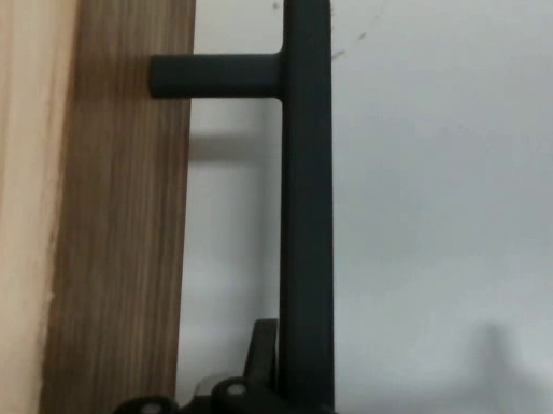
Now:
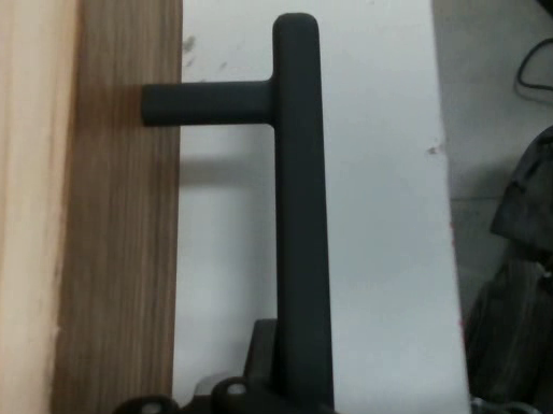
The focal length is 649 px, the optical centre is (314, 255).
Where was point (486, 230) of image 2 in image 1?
hidden
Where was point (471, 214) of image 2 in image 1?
hidden
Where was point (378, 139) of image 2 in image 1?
[524, 114]
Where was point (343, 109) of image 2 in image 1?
[487, 82]
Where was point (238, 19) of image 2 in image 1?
out of view
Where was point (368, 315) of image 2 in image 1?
[519, 297]
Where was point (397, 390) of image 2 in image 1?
out of view
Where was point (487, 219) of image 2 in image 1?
out of view
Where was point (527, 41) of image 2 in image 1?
out of view
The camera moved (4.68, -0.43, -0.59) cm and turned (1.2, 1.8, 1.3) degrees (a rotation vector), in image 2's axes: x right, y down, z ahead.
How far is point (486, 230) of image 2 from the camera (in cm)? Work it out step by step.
Same point in image 1: hidden, so can't triangulate
Depth ≈ 80.7 cm
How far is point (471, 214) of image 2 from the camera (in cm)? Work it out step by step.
Same point in image 1: hidden, so can't triangulate
Depth ≈ 81.3 cm
